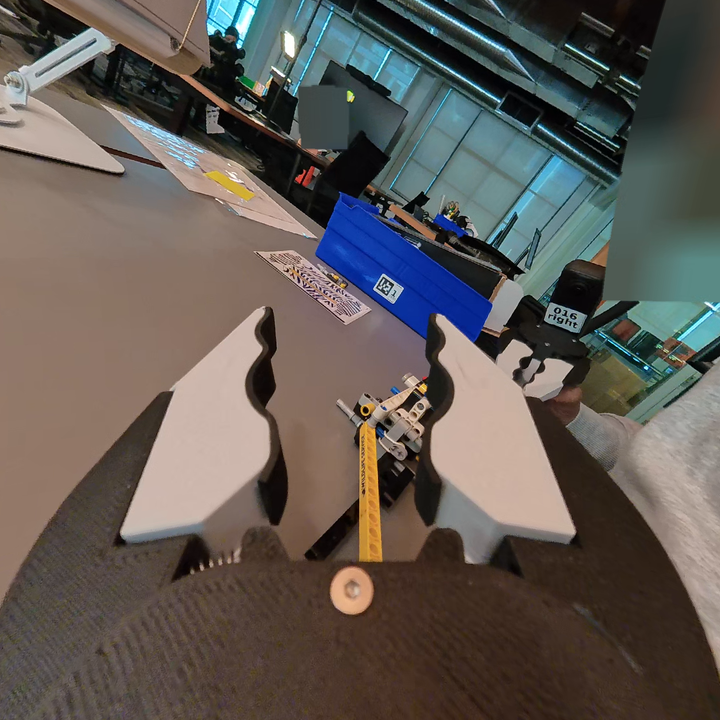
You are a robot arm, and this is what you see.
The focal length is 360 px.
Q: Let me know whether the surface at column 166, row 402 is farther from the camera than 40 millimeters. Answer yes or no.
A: yes
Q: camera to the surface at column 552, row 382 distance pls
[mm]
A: about 339 millimeters
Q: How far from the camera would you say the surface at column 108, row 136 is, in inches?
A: about 18.0 inches
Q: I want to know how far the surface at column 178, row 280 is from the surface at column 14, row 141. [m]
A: about 0.197 meters
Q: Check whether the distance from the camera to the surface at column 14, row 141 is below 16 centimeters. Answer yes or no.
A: no
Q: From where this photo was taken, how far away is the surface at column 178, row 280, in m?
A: about 0.291 meters
